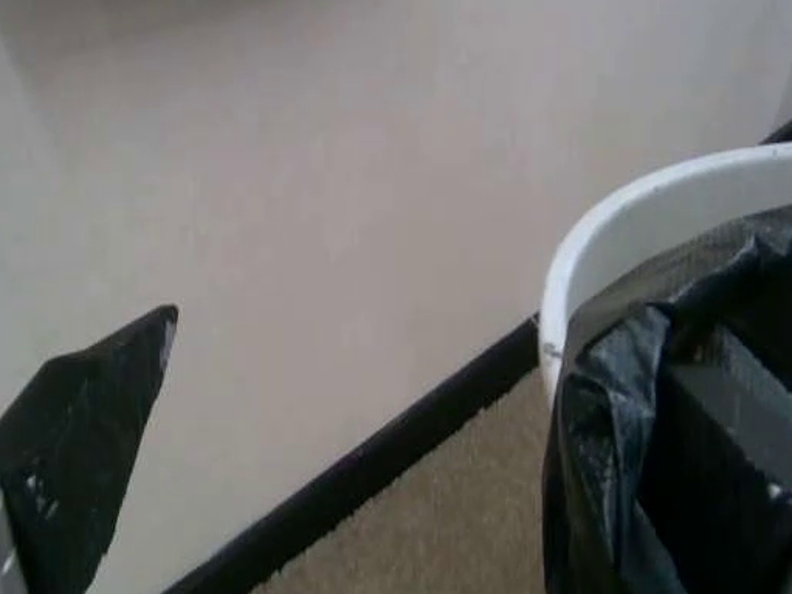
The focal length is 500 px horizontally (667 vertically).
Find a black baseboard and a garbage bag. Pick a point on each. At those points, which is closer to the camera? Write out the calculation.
Black baseboard: at (282, 534), depth ≈ 47.6 cm
Garbage bag: at (685, 464), depth ≈ 8.8 cm
Comparison: 8.8 < 47.6
Closer to the camera: garbage bag
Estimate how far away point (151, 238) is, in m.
0.33
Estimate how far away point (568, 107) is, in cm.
49.7
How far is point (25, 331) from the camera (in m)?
0.31
